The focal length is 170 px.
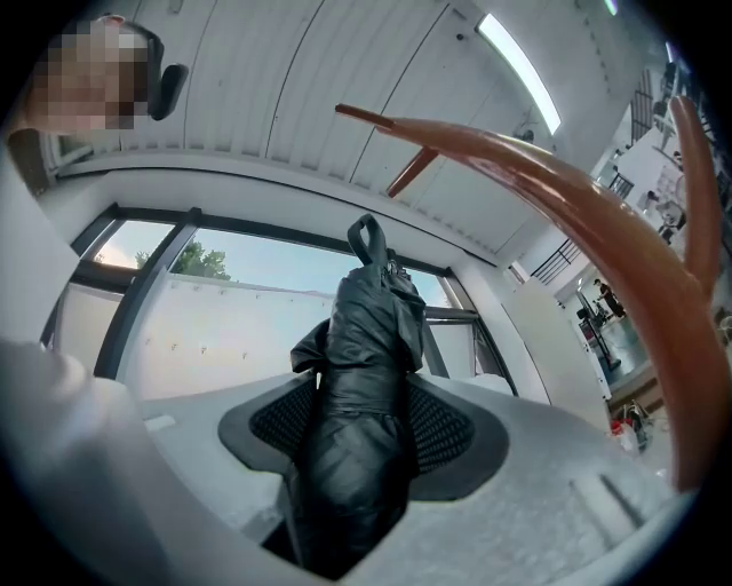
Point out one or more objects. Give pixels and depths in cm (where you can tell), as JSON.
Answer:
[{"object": "umbrella", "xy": [359, 389], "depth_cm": 8.8}, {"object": "curved peg", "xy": [550, 172]}]

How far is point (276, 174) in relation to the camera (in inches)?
40.66

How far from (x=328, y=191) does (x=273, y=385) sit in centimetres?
141.1

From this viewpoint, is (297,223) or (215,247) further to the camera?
(297,223)

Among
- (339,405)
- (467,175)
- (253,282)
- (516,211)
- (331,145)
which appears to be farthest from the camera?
(516,211)

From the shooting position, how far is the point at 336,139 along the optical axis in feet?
3.541

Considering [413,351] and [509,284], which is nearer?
[413,351]

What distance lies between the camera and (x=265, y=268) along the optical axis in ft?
3.507

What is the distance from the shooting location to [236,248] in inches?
41.48

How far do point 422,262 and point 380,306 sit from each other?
6.461 ft

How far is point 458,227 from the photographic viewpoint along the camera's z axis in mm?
1949

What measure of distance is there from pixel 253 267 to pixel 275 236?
337mm

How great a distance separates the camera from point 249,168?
0.948 meters

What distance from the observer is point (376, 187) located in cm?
144.6

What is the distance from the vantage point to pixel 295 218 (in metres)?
1.265

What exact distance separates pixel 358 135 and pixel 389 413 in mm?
1603

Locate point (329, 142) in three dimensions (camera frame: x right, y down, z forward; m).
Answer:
(-0.247, -1.125, 1.090)

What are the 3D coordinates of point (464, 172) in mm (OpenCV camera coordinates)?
(1036, -1165, 1393)
